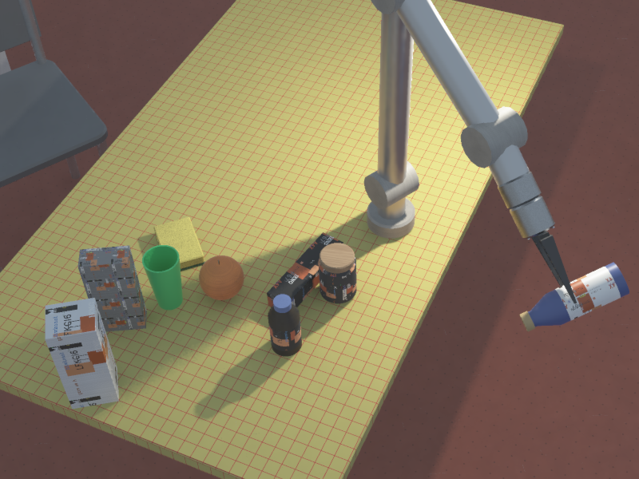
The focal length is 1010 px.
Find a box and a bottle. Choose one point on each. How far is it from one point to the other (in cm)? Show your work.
Box: at (302, 273), depth ≈ 182.8 cm
Bottle: at (284, 326), depth ≈ 169.1 cm
Offset across the image ≈ 8.9 cm
Depth offset = 182.8 - 169.1 = 13.7 cm
Total distance = √(offset across the image² + depth offset²) = √(8.9² + 13.7²) = 16.3 cm
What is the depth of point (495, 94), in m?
2.204
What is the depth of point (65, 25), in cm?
384.9
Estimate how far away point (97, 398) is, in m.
1.687
